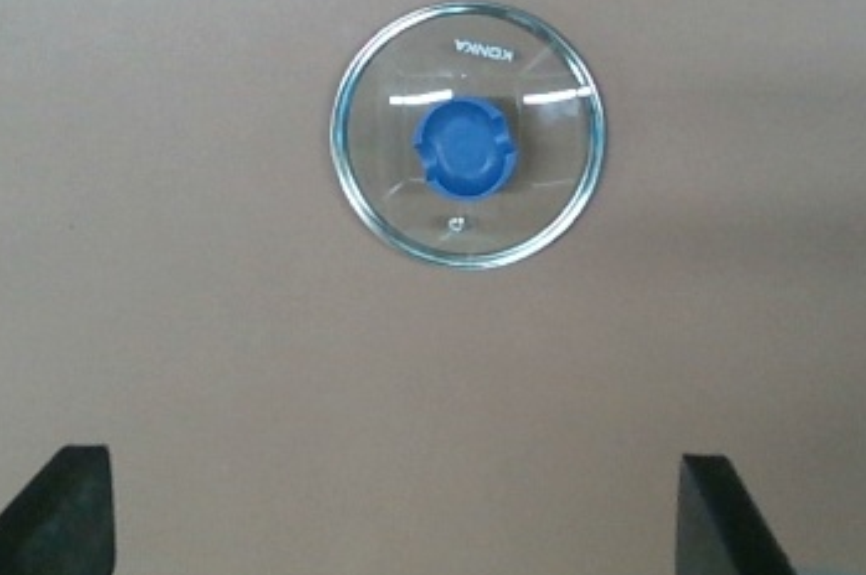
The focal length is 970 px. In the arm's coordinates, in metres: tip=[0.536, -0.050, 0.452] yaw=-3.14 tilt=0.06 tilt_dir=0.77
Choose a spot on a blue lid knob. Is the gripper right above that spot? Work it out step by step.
Blue lid knob: at (462, 142)
Spot straight below the gripper: (468, 165)
Gap right in the image ≈ -0.003 m
Gap up in the image ≈ 0.014 m
Image right, in the arm's axes = (cos(yaw), sin(yaw)) = (cos(-3.14), sin(-3.14)) = (-1.000, -0.002)
Image up, in the arm's axes = (-sin(yaw), cos(yaw)) = (0.002, -1.000)
Move = gap right × image right + gap up × image up = -0.003 × (-1.000, -0.002) + 0.014 × (0.002, -1.000) = (0.003, -0.014) m
Goal = tip + move = (0.536, -0.050) + (0.003, -0.014) = (0.539, -0.064) m
Distance to move = √(0.003² + (-0.014)²) = 0.014 m
Lined up (within 0.02 m)? 0.014 < 0.02, so yes
